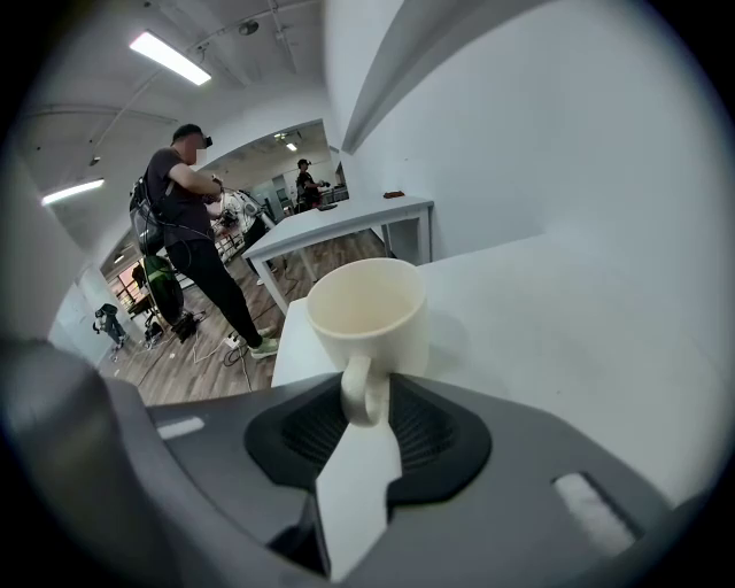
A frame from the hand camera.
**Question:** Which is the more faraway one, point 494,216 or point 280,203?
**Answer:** Point 280,203, I'd say.

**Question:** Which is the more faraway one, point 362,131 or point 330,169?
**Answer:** Point 330,169, I'd say.

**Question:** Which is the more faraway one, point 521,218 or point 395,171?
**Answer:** Point 395,171, I'd say.

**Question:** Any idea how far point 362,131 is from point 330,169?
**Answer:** About 264 centimeters.

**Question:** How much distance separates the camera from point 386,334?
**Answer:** Looks like 10 centimeters.

